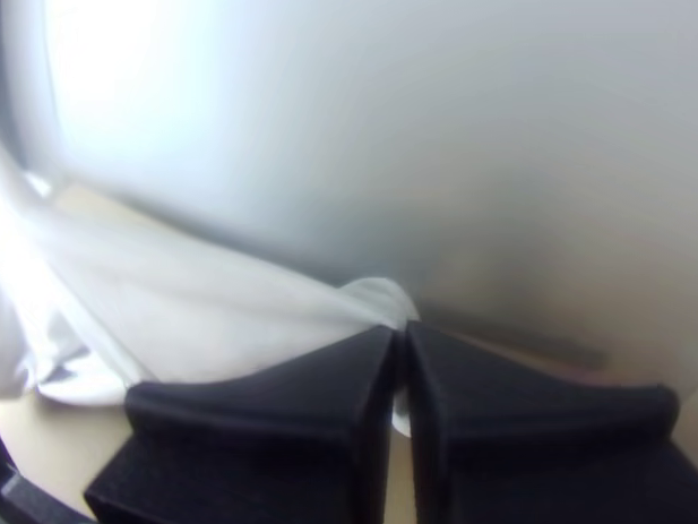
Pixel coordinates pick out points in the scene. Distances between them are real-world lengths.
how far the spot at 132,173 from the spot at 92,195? I get 135 millimetres.
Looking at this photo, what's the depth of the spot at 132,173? Its depth is about 850 millimetres.
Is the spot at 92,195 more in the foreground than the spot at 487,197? no
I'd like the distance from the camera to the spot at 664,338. Roughly 531 millimetres.
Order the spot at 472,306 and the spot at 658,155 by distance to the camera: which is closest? The spot at 658,155 is the nearer one.
